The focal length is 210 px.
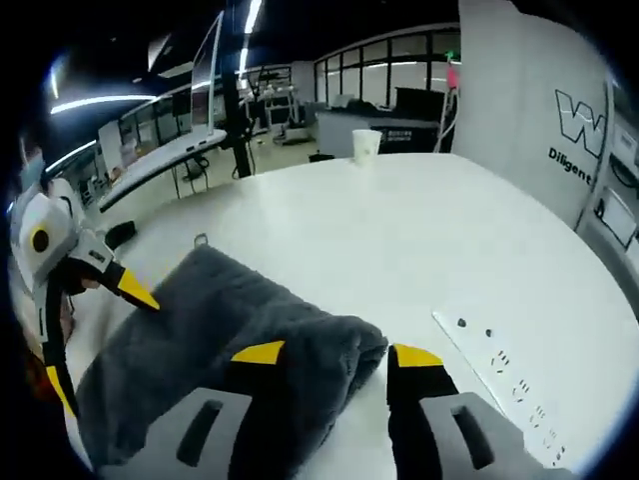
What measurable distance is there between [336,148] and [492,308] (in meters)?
2.296

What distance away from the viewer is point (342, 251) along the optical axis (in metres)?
0.249

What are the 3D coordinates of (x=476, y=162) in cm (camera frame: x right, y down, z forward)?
(153.0, -91.5, 169.8)

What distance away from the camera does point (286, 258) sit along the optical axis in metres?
0.243

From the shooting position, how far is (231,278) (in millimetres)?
192

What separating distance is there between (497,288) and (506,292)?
0.015 meters

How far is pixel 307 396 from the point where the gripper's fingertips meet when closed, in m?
0.048

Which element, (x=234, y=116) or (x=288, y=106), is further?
(x=288, y=106)

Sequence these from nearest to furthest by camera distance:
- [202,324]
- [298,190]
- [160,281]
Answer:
1. [202,324]
2. [160,281]
3. [298,190]

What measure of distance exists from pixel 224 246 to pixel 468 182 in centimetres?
54.7

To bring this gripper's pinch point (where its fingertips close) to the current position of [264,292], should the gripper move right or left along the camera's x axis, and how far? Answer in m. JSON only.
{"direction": "left", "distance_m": 0.070}

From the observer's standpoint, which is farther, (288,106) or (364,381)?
(288,106)

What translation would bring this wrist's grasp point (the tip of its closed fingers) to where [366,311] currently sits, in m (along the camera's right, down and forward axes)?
(0.022, 0.001, 0.059)

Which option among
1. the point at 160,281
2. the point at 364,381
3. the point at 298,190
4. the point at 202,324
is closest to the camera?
the point at 364,381

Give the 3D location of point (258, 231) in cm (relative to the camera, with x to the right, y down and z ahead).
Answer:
(-10.3, -2.6, 28.6)

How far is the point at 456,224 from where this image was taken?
292 mm

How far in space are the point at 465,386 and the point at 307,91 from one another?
6.528 m

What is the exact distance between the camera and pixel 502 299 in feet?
0.592

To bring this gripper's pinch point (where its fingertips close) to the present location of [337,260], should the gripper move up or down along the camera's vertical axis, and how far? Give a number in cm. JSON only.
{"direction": "up", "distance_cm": 4.3}

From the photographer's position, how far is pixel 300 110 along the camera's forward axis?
12.904 feet

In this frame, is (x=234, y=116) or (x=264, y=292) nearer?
(x=264, y=292)

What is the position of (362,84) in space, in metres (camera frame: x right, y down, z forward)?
(0.682, -3.536, 3.482)

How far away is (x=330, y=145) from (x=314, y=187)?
2.133 metres

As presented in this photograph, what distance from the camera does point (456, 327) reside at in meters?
0.165

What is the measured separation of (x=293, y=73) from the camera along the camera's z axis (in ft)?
13.848

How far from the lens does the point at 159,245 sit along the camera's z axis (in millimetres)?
270

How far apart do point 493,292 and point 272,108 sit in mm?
4986
